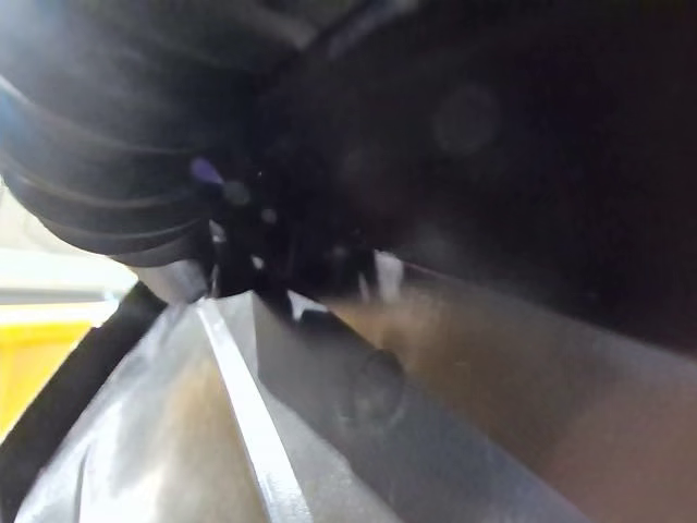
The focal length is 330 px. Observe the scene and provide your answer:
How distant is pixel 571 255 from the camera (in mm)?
58

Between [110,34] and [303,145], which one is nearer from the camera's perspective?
[110,34]

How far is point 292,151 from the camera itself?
0.204 ft

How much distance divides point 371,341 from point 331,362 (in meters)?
0.010

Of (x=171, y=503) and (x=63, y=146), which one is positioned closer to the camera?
(x=63, y=146)

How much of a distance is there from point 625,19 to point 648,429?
0.185ft

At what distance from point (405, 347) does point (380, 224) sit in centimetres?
2.6

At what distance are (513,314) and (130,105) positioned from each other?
2.77 inches

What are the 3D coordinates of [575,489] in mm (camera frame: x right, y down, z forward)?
(34, 31, 47)

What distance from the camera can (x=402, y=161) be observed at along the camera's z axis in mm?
60

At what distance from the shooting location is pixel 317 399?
70 mm

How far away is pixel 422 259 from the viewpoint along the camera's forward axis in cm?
7.0

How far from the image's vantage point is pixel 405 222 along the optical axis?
0.066 m

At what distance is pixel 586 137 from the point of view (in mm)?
49

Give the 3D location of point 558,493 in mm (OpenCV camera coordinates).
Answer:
(32, 32, 48)

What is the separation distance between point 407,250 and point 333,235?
0.017 m

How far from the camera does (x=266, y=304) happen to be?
3.50 inches

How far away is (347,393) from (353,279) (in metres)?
0.026

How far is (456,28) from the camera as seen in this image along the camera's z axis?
1.83 inches

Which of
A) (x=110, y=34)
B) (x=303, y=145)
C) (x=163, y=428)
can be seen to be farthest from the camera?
(x=163, y=428)

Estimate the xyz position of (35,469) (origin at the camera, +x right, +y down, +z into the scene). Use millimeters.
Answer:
(-100, 64, 105)

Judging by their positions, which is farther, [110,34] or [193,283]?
[193,283]

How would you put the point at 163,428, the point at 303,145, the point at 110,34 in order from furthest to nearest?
the point at 163,428
the point at 303,145
the point at 110,34
